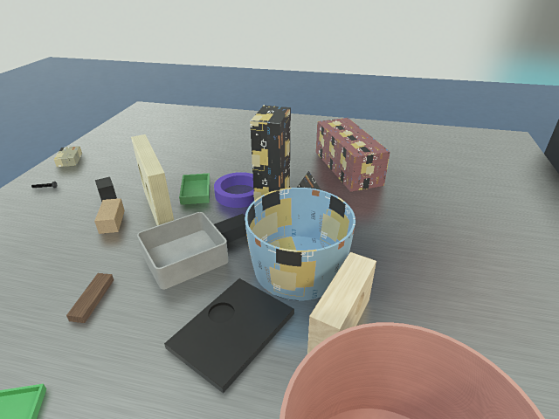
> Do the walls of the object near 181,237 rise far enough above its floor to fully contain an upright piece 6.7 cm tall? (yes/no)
No.
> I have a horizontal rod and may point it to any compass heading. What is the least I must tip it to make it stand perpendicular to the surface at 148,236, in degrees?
0
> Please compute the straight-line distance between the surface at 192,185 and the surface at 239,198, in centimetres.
14.0
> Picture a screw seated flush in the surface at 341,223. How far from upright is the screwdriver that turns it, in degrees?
85
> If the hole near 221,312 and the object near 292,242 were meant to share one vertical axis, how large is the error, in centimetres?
15.2
